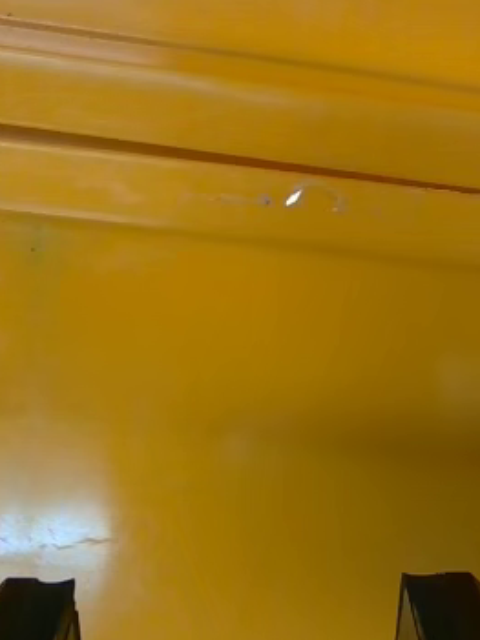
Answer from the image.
Prompt: If I'm looking through this camera, how far away is the yellow bin floor near (267, 391)? Tell me briefly.
Response: Roughly 22.9 cm from the viewpoint.

Prompt: Need the closer of the spot at pixel (281, 571) and the spot at pixel (24, 84) to the camera. Answer in a sentence.
Response: That's the spot at pixel (24, 84).

Prompt: Depth check: which is nearer the camera, the spot at pixel (121, 73) or the spot at pixel (420, 391)? Answer in a sentence.
Response: The spot at pixel (121, 73) sits closer.

Prompt: For the log: distance between the yellow bin floor near (267, 391) and the spot at pixel (420, 391)? Answer in a sentence.
Response: They're about 4.9 cm apart.

Prompt: Need depth of the spot at pixel (406, 310) from the camera. Answer in a sentence.
Response: The camera is 22.0 cm from the spot at pixel (406, 310).

